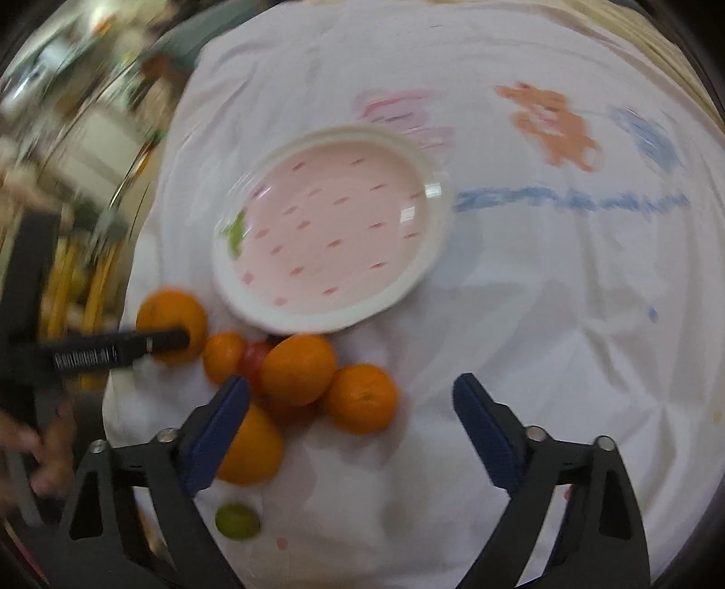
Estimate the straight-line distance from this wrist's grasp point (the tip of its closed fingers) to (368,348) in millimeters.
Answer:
53

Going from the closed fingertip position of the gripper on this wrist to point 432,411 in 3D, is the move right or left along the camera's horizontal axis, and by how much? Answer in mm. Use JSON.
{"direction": "right", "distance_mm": 45}

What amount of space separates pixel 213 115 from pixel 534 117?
0.412 m

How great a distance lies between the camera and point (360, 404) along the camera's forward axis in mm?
143

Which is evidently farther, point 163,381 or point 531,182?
point 163,381

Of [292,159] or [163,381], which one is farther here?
[292,159]

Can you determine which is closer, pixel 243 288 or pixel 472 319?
pixel 472 319

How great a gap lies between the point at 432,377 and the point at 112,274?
151.3cm

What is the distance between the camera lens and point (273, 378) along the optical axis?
148 mm

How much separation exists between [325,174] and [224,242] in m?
0.111

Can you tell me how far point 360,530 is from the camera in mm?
125

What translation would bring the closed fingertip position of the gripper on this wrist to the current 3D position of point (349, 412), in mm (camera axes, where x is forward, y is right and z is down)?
(15, -3, 23)

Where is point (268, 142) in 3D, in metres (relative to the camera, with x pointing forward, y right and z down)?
(0.271, -0.095, -0.180)

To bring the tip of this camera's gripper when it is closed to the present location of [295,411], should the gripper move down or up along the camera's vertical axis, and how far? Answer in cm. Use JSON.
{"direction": "down", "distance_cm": 3.3}

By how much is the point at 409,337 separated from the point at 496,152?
17.0 cm

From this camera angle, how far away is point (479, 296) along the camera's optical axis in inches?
6.29

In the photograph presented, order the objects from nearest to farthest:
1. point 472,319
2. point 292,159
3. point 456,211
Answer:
1. point 472,319
2. point 456,211
3. point 292,159

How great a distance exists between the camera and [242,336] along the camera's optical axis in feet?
0.679

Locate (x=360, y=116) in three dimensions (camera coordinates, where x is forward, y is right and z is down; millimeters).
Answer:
(253, 10, -199)

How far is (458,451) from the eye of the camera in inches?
5.20

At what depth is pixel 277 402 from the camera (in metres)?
0.167

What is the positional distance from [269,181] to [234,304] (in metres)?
0.131

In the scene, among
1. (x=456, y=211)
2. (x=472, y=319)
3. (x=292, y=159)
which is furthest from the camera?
(x=292, y=159)

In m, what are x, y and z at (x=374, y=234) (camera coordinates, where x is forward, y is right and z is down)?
(0.212, 0.018, -0.052)

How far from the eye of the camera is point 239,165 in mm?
268

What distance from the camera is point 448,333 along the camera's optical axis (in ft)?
0.530

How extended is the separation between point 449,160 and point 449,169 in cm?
1.0
